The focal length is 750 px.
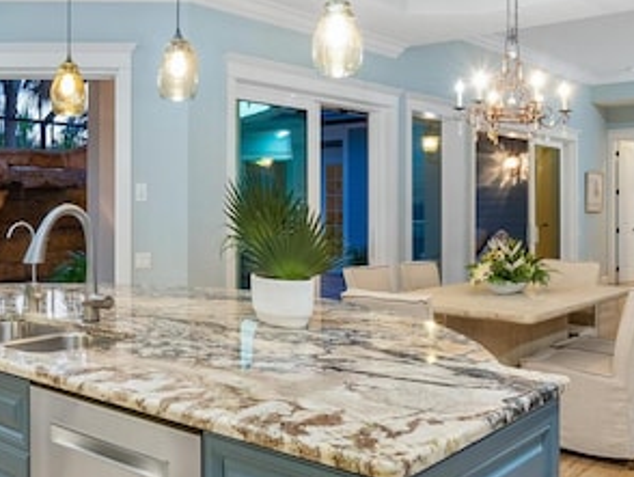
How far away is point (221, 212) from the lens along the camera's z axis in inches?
196

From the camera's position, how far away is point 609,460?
4.01 m

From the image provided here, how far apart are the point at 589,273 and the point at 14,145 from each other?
6.28 m

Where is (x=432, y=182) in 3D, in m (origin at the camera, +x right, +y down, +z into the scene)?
(1.04, -0.53, 7.16)

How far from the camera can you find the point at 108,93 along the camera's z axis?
6339mm

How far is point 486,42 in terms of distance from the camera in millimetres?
7465

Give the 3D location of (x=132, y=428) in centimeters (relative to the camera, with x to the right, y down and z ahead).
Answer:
(-40, 41, 159)

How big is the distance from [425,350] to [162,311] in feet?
3.38

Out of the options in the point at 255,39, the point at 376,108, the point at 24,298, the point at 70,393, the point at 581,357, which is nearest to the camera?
the point at 70,393

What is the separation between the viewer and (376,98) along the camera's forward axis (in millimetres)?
6260

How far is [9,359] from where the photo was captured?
1845 millimetres

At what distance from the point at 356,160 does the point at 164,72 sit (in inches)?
148

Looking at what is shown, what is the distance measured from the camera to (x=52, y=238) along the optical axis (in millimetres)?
8396

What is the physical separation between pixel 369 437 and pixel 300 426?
0.42ft

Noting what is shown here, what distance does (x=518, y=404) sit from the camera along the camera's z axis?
5.28 ft

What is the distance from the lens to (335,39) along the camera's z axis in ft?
7.60

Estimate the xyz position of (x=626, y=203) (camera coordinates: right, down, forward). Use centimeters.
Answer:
(407, -49, 1074)

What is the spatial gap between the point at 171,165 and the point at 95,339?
8.62 ft

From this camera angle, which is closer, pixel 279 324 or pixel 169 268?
pixel 279 324

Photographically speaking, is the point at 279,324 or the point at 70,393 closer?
the point at 70,393

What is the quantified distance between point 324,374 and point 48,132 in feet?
24.9

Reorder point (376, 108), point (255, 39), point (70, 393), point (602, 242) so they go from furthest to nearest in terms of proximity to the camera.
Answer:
1. point (602, 242)
2. point (376, 108)
3. point (255, 39)
4. point (70, 393)

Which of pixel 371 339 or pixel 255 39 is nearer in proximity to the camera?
pixel 371 339
